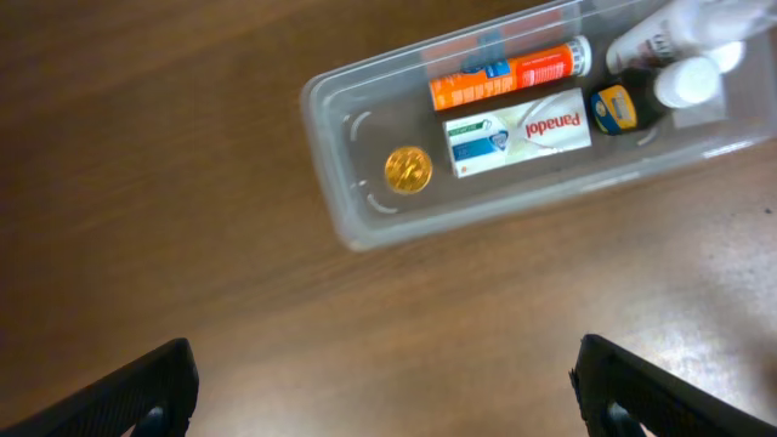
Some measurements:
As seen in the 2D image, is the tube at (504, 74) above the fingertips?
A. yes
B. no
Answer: A
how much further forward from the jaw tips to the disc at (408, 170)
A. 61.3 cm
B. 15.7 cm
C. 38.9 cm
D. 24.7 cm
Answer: D
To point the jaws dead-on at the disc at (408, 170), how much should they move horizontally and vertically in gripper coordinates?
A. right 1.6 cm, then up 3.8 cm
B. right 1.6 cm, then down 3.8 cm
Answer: B
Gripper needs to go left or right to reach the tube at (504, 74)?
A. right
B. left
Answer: A
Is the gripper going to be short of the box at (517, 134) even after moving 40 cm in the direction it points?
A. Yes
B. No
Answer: B
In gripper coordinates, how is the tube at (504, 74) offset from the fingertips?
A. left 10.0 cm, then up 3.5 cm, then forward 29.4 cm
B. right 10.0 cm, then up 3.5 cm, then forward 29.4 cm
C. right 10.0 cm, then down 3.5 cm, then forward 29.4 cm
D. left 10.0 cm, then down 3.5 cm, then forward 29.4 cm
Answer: B
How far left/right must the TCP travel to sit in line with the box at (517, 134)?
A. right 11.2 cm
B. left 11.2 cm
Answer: A
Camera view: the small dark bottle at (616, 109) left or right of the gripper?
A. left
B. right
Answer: B
